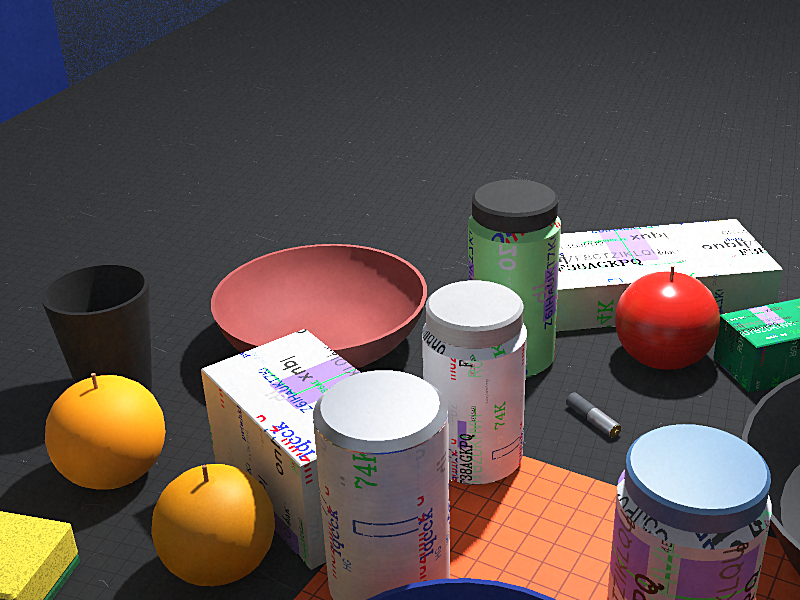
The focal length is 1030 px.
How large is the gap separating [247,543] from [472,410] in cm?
14.8

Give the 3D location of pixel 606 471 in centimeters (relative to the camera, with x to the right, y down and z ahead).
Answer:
(12.9, 10.7, 64.4)

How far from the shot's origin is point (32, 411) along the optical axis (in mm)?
721

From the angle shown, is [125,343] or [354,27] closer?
[125,343]

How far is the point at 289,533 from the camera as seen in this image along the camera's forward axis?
584 millimetres

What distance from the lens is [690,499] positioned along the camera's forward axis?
474 millimetres

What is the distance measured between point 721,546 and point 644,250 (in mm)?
376

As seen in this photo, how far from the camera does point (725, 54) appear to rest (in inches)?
53.86

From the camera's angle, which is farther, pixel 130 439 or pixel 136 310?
pixel 136 310

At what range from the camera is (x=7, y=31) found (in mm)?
3110

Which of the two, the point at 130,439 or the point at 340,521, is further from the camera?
the point at 130,439

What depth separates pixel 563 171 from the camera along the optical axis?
1.051 metres

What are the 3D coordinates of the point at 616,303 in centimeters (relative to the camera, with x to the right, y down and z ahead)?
(16.4, 0.3, 78.0)

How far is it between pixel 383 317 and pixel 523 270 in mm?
151

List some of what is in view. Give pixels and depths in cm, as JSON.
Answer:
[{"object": "bowl", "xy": [322, 300], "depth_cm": 82.1}, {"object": "battery", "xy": [593, 415], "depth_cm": 68.0}]

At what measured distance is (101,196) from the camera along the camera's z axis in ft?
3.400

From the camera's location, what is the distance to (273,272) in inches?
32.17

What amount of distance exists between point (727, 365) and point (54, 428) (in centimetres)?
45.4
